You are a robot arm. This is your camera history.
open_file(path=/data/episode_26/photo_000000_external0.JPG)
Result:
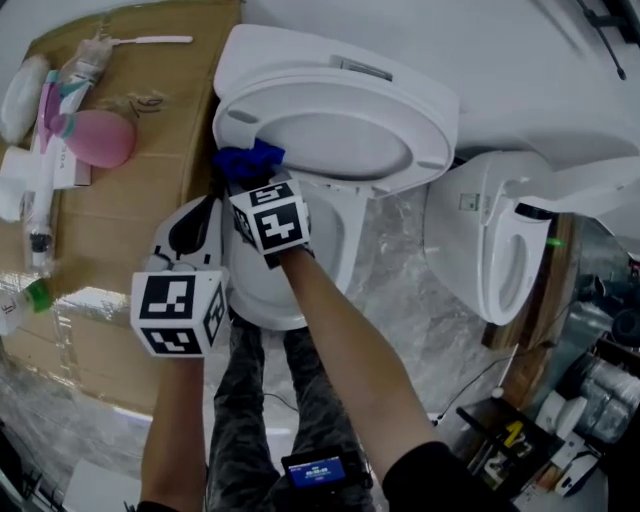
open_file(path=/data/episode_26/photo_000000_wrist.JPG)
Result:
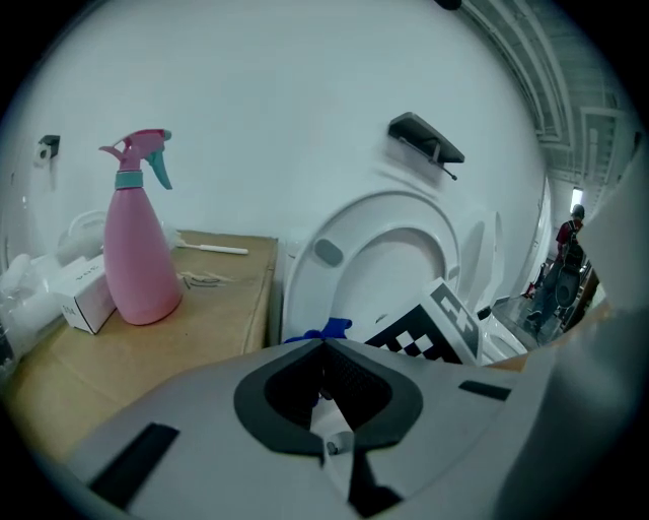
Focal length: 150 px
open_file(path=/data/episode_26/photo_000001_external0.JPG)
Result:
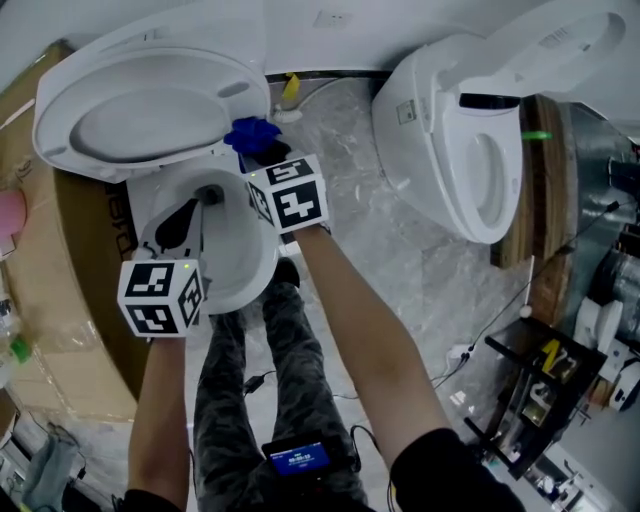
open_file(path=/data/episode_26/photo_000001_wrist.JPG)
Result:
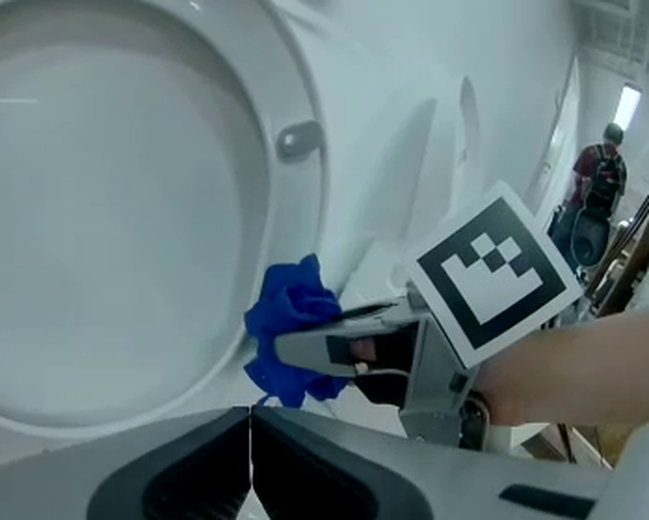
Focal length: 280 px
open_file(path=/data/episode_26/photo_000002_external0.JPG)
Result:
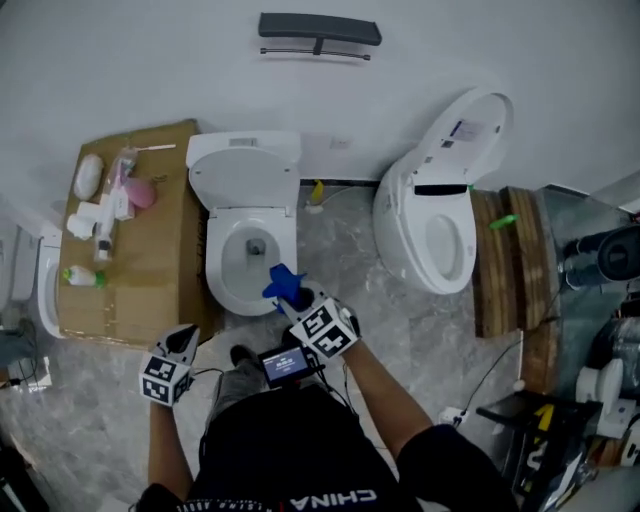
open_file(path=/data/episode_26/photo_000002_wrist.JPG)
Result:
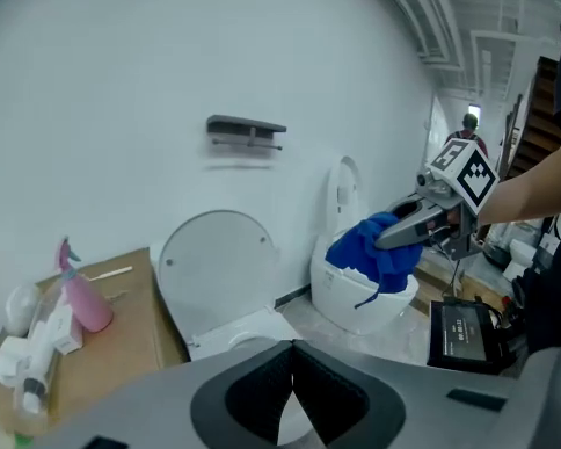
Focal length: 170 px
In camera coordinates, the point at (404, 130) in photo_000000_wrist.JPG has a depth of 36.8 cm.
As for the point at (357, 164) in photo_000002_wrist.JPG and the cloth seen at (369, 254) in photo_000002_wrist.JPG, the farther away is the point at (357, 164) in photo_000002_wrist.JPG.
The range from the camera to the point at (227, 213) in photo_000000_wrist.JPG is 38.0 cm.
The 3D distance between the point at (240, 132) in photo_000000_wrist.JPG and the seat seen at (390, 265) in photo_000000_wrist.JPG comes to 48.9 cm.
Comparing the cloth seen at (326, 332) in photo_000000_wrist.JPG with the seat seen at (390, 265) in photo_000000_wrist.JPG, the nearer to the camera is the cloth.
